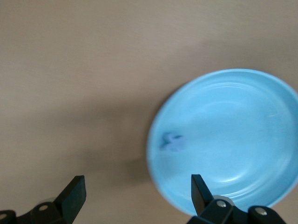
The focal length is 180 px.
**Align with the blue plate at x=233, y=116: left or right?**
My answer: right.

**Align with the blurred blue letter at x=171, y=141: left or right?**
My answer: right.

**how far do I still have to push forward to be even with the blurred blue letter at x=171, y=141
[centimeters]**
6.9 centimeters forward.

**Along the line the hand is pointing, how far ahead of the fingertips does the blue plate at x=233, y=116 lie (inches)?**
Close to 2.8 inches.

